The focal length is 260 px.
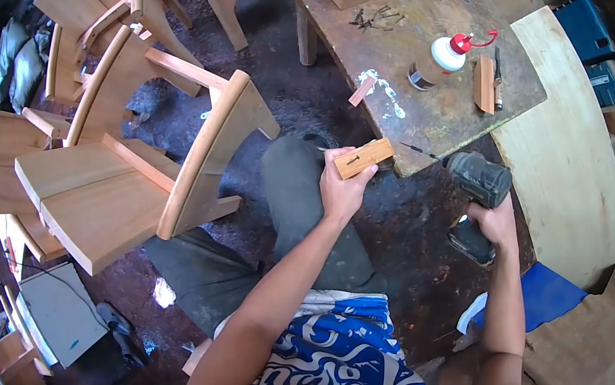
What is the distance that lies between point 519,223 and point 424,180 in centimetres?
66.6

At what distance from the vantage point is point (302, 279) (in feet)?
1.252

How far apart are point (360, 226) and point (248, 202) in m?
0.475

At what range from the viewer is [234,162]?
1.057 metres

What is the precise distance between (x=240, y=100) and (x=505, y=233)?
21.60 inches

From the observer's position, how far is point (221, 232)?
1.078 metres

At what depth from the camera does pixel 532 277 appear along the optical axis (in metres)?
0.984

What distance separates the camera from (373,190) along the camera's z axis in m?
1.012

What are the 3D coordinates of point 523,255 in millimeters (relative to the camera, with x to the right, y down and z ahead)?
(1161, 341, 1017)

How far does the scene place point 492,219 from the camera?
0.313m

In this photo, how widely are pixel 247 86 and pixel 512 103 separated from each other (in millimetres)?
677

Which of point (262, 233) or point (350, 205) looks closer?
point (350, 205)

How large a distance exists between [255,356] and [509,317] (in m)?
0.390

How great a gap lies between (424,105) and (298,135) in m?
0.607

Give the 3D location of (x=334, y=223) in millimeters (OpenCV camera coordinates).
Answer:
(45, 53, 440)

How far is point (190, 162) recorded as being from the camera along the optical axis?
1.557 feet

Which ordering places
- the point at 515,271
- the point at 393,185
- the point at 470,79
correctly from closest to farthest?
the point at 515,271
the point at 470,79
the point at 393,185

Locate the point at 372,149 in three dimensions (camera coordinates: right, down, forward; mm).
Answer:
(124, -84, 485)

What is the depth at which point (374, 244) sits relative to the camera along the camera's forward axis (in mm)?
1039

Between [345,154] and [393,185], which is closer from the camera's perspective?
[345,154]

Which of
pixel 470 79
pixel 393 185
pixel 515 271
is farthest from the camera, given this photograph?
pixel 393 185

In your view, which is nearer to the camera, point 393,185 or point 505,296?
point 505,296

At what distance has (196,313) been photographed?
0.499 meters
